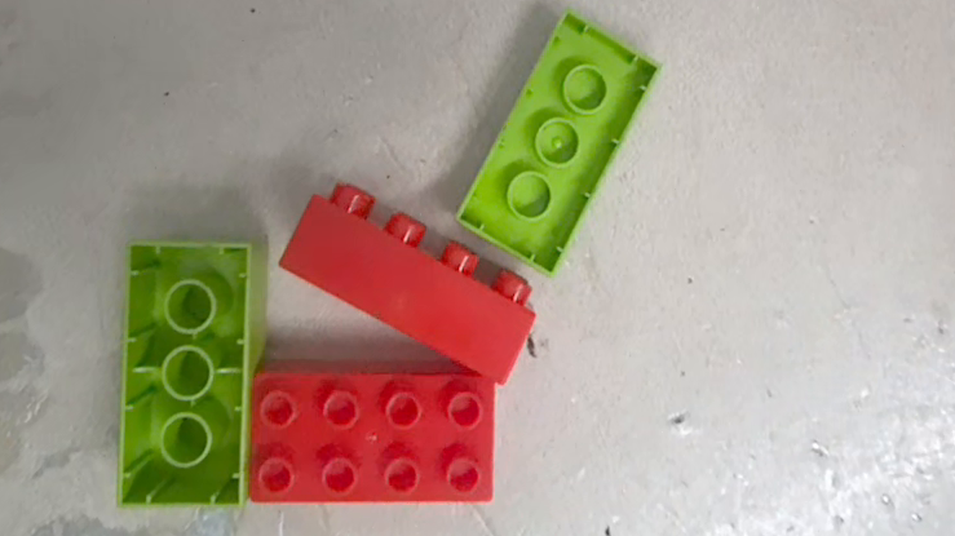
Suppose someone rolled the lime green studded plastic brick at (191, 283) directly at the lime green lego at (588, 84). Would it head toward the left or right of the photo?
right
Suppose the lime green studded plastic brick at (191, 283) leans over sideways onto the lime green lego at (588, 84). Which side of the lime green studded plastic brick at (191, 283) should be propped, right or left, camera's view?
right
